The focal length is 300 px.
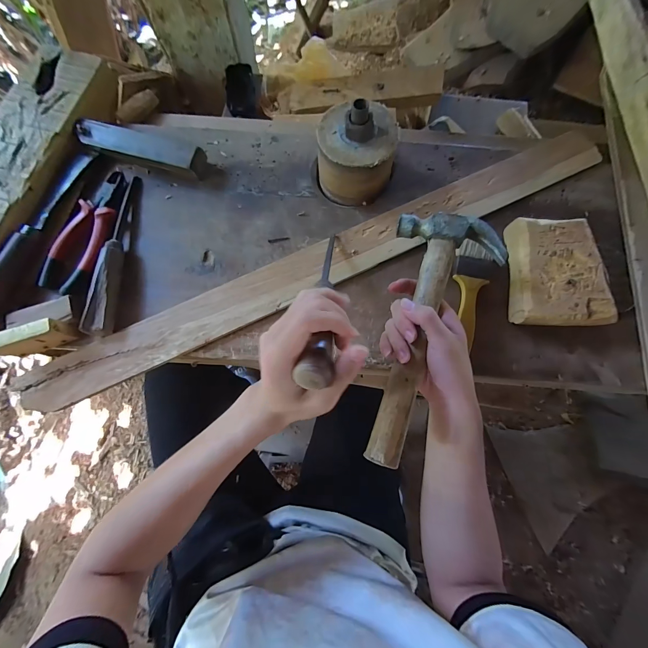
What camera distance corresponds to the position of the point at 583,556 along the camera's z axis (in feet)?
2.993

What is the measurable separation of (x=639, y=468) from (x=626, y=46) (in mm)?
1243

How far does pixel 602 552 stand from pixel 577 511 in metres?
0.132

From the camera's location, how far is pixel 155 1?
1.669 ft

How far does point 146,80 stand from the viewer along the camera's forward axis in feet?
1.894

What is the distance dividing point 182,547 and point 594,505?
3.923 ft

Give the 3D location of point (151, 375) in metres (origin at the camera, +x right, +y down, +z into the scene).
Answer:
(-0.326, 0.097, 0.561)

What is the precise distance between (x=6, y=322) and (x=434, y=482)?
1.872 ft

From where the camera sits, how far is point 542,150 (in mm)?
432

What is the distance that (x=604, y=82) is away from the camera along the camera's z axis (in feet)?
1.482

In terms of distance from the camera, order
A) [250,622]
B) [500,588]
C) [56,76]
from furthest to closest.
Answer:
[56,76] > [500,588] > [250,622]

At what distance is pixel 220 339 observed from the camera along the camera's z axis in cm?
38.1

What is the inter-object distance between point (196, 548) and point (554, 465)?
3.646 feet

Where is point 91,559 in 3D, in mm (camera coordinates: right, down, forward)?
(-221, 224, 282)

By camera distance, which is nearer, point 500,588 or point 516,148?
point 500,588

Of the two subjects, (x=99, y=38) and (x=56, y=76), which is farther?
(x=99, y=38)

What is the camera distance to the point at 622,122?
16.89 inches

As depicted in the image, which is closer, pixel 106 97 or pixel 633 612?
pixel 106 97

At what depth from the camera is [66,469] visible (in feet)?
3.889

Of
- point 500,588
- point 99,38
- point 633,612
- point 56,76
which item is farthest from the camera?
point 633,612

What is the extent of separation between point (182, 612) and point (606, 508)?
1.219 m

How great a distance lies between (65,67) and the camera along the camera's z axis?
0.443 metres

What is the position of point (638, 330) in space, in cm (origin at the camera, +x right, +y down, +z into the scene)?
(38.4, 0.8, 36.2)
